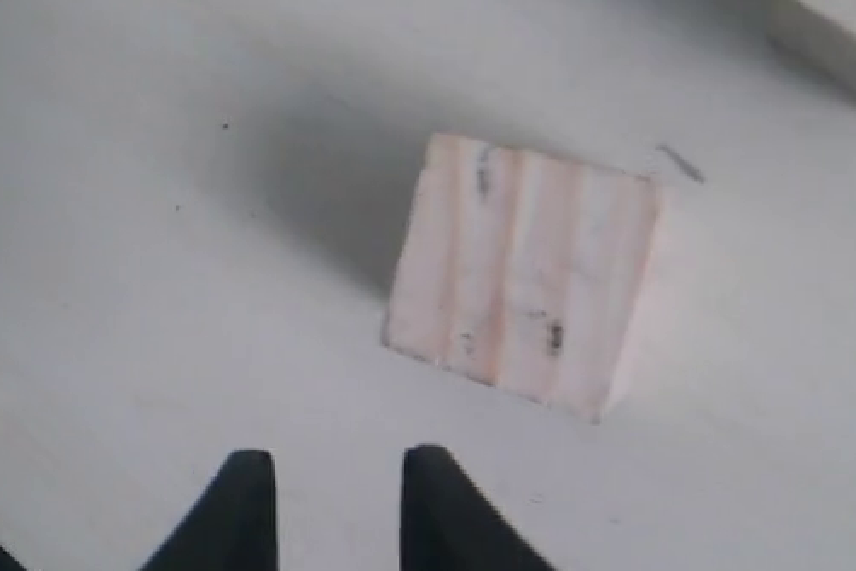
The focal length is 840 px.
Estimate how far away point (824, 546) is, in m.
0.194
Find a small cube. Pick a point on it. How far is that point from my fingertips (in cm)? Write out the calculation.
Where the fingertips would meet: pixel (338, 513), depth ≈ 12.0 cm
Small cube: pixel (526, 251), depth ≈ 17.4 cm
Forward = object depth - fingertip depth = 17.4 - 12.0 = 5.4 cm
Right of the fingertips ≈ 4.0 cm
Down from the fingertips ≈ -3.9 cm
Straight-line distance = sqrt(forward^2 + right^2 + down^2) = sqrt(5.4^2 + 4.0^2 + (-3.9)^2) = 7.8 cm
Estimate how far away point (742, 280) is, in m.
0.203
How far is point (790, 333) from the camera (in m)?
0.199
